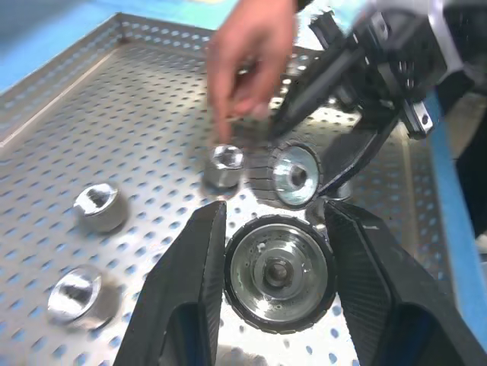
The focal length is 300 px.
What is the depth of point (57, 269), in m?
0.215
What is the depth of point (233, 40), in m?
0.232
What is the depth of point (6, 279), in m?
0.209
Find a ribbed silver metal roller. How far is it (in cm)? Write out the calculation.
Position in the image: (284, 171)
Endpoints: (251, 186), (321, 167)
Apparent span = sqrt((321 - 251)^2 + (186 - 167)^2) = 73 px
True span ≈ 3.6 cm
Distance = focal length * true span / apparent span = 300 * 3.6 / 73 = 14.8 cm
